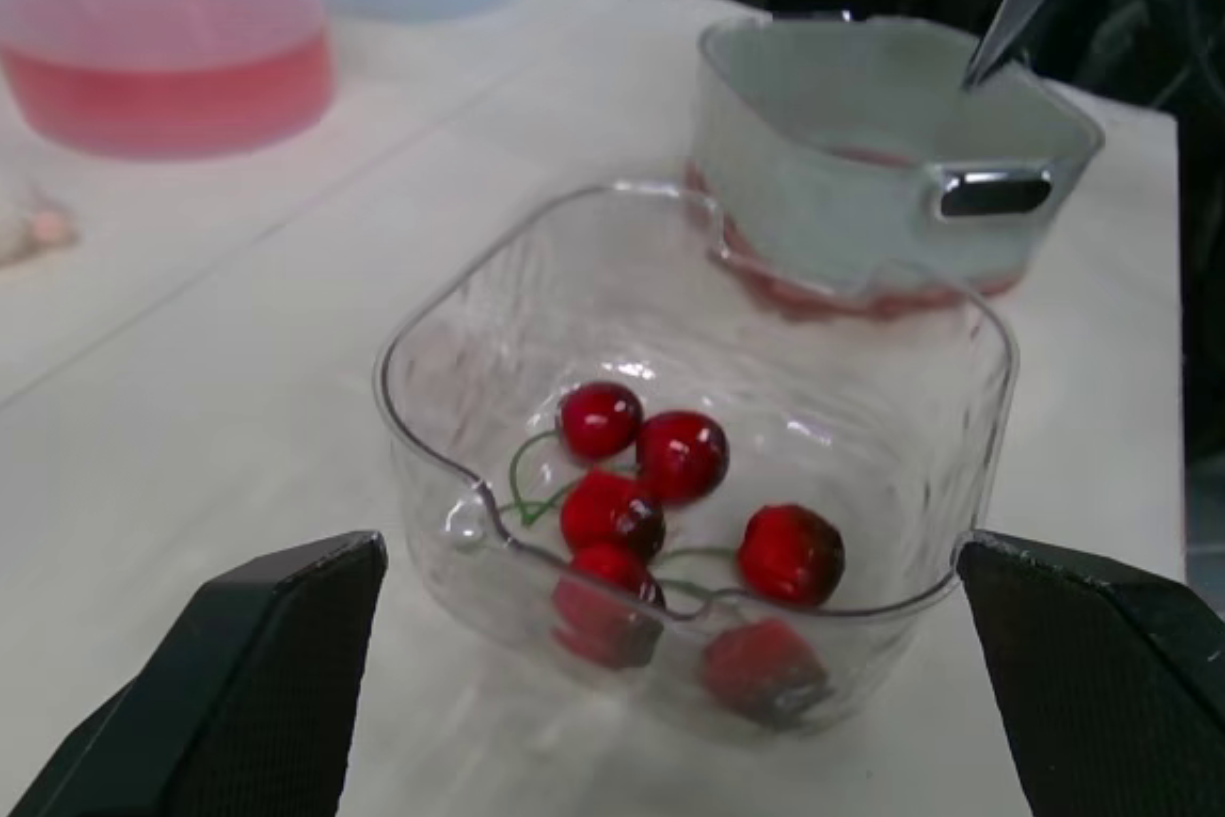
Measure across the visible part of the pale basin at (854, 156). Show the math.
True size ≈ 17.4 cm
Edge pixels: (694, 175), (1099, 129)
Size in the image = √((1099 - 694)² + (175 - 129)²) = 408 px
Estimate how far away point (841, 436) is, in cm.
31.8
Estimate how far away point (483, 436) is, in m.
0.30
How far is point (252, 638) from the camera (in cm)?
6.8
